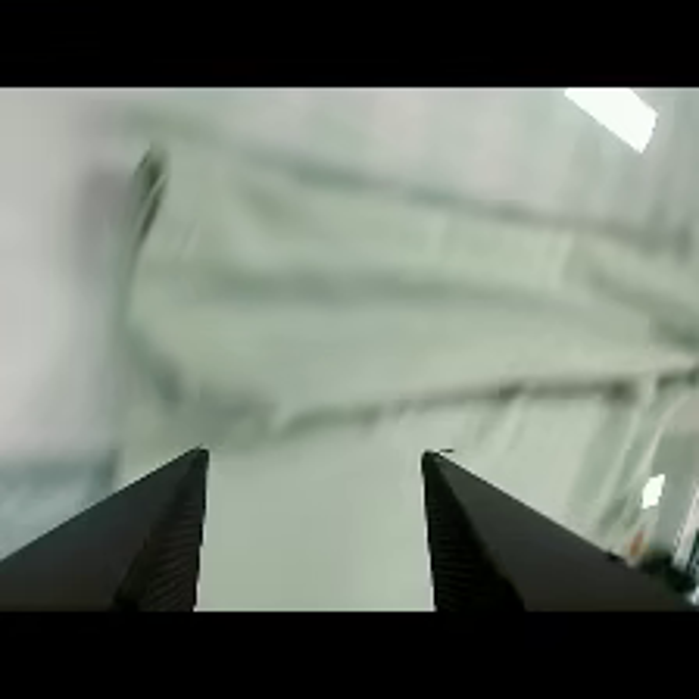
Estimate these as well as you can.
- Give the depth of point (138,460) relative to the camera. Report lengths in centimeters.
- 27.7 cm
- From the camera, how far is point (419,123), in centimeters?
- 34.0 cm
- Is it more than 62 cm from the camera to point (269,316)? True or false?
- False
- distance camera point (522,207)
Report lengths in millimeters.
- 423 mm
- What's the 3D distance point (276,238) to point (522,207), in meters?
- 0.188 m
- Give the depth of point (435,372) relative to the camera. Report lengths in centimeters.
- 40.5 cm
